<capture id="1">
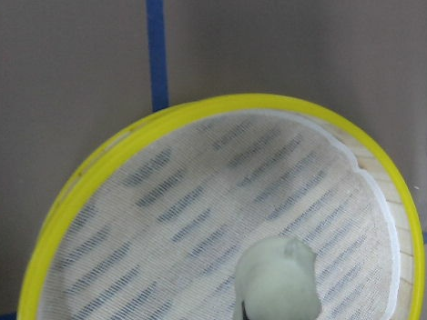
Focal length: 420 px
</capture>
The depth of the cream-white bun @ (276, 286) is 0.146 m.
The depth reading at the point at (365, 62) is 0.294 m.
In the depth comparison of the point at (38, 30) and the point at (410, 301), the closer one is the point at (38, 30).
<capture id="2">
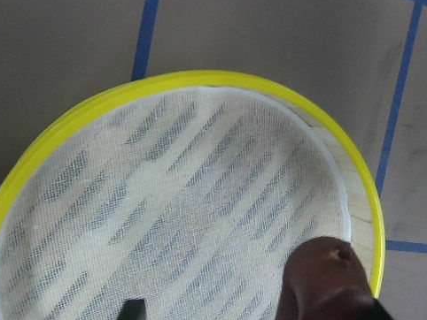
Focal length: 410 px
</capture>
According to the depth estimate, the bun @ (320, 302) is 0.130 m from the camera.
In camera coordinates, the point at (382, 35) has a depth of 0.372 m.
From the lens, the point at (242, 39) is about 0.328 m away.
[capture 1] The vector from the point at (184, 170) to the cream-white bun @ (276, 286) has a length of 0.111 m.
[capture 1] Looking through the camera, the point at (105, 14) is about 0.238 m away.
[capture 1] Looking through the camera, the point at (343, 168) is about 0.270 m away.
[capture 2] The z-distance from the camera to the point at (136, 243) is 0.230 m.
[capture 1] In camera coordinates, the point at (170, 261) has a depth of 0.245 m.
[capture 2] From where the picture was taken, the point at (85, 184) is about 0.214 m away.
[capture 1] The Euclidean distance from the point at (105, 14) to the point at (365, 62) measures 0.176 m.
